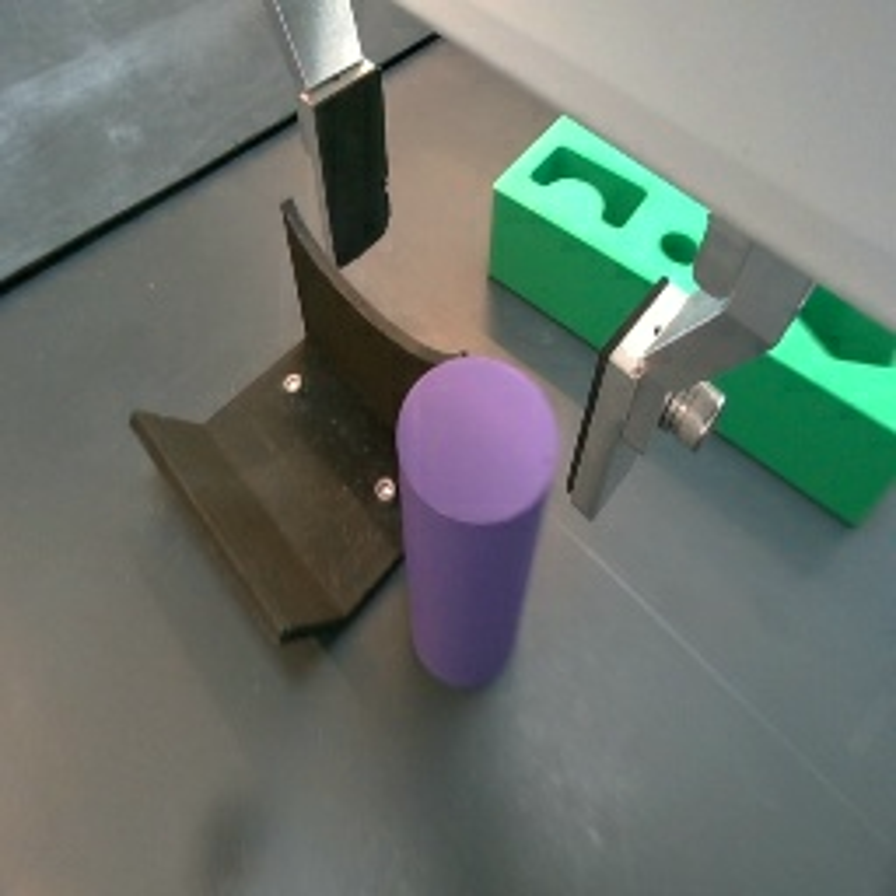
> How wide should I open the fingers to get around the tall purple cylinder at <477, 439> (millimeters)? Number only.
43
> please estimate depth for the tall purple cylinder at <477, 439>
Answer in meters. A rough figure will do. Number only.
0.17
